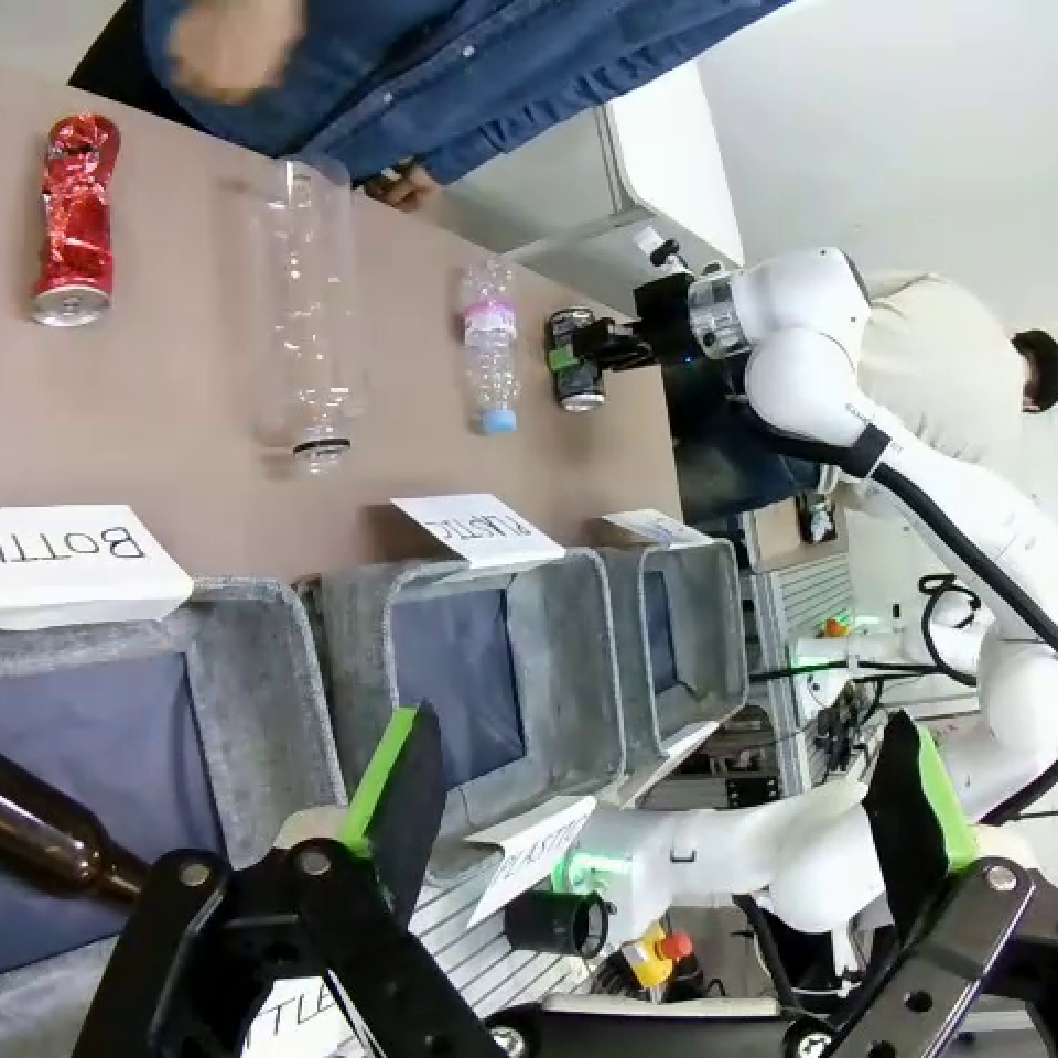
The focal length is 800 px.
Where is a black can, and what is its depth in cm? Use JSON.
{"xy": [580, 386], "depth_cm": 86.6}
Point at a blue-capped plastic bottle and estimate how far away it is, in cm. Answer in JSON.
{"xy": [486, 287], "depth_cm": 76.1}
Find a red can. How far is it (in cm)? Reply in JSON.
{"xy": [84, 142], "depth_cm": 35.6}
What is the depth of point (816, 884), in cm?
79.5
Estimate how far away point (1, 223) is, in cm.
36.0
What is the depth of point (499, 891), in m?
0.599
